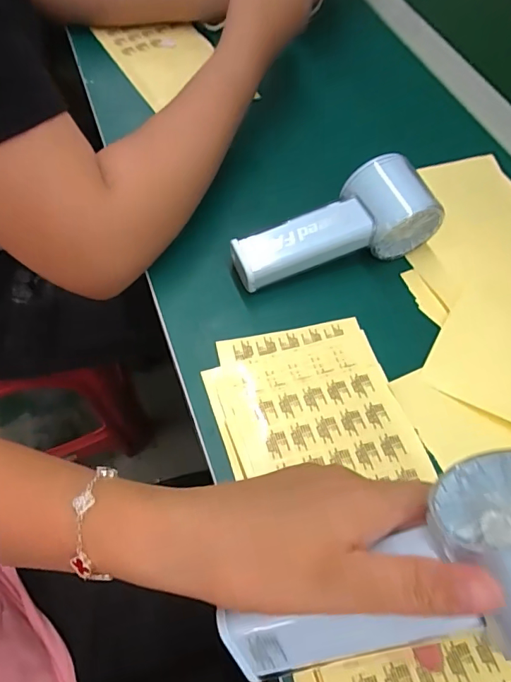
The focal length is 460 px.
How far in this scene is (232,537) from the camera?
0.182m

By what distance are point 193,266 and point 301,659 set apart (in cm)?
27.0

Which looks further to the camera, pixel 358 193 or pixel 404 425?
pixel 358 193

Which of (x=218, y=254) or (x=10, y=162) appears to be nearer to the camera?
(x=10, y=162)

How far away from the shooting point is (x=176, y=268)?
0.367m

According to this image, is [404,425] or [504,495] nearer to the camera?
[504,495]

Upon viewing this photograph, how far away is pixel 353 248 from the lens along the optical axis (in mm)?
354

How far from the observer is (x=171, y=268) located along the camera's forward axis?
36.7cm

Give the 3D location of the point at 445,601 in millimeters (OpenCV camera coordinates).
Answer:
(62, 86, 162)

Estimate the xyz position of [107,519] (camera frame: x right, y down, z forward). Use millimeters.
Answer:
(-65, 77, 196)

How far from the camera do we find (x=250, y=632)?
19.6 centimetres

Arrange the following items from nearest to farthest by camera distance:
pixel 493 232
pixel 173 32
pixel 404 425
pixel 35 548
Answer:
pixel 35 548, pixel 404 425, pixel 493 232, pixel 173 32

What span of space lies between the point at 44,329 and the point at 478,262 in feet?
1.457

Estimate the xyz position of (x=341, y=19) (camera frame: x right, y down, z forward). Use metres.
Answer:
(0.096, -0.365, 0.534)

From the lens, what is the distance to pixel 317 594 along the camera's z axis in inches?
6.64

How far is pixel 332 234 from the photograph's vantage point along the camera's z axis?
343 mm

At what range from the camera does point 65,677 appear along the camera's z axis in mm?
313

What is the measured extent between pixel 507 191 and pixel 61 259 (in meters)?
0.360

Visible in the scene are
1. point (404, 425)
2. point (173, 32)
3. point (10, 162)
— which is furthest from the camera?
point (173, 32)

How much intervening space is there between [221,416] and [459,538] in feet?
0.543

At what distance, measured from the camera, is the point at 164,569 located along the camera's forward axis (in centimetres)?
18.0

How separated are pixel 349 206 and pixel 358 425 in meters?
0.160

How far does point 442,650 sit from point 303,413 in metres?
0.140
